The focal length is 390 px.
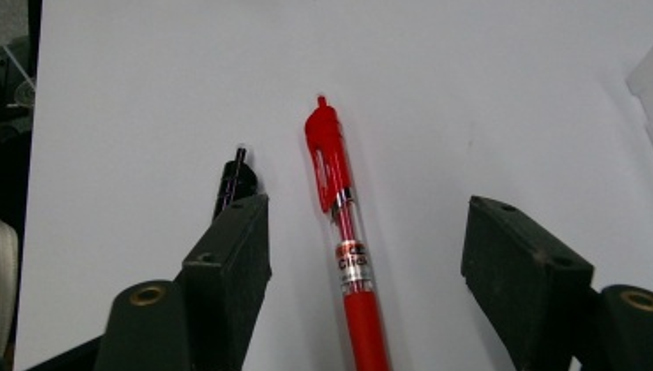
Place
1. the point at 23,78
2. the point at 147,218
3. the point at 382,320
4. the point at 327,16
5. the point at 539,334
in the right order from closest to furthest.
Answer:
the point at 539,334, the point at 382,320, the point at 147,218, the point at 327,16, the point at 23,78

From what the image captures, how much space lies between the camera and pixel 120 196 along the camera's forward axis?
0.172 metres

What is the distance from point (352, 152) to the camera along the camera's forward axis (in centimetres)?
17.6

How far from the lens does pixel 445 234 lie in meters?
0.155

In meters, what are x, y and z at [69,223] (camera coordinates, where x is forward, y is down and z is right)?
(0.167, 0.017, -0.112)

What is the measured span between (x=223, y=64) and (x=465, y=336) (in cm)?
17.4

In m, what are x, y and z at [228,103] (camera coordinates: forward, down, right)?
(0.194, -0.041, -0.049)

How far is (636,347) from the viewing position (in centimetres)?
5.4

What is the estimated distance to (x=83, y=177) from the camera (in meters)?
0.178

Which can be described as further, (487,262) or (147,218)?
(147,218)

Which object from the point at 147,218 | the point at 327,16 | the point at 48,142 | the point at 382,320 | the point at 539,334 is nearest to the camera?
the point at 539,334

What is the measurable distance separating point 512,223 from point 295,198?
9.9 centimetres

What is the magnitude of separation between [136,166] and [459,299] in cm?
15.2

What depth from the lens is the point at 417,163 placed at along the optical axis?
17.1 centimetres

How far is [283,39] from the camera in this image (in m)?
0.214

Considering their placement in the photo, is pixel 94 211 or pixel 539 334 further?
pixel 94 211

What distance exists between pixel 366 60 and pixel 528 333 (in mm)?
161

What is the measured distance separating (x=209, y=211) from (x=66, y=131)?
9.1cm

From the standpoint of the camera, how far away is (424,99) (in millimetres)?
188

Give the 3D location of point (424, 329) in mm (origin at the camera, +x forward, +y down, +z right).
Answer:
(138, 52, 36)

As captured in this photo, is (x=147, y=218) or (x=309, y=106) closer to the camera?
(x=147, y=218)

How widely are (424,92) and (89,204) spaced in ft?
0.540

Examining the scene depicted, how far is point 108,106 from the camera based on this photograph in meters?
0.198
